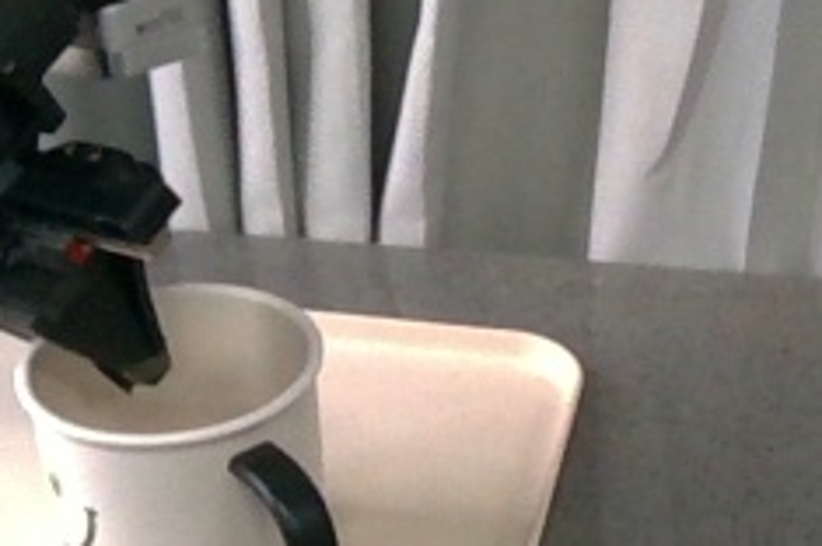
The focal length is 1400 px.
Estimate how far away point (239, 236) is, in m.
0.708
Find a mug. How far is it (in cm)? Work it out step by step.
Position in the image: (187, 481)
Edges: (48, 481), (320, 455)
Size in pixels = sqrt((320 - 48)^2 + (481 - 455)^2) = 273 px
True size ≈ 8.2 cm
Depth = focal length * true size / size in pixels = 1400 * 8.2 / 273 = 42.1 cm
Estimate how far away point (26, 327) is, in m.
0.387
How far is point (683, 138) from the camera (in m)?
0.628
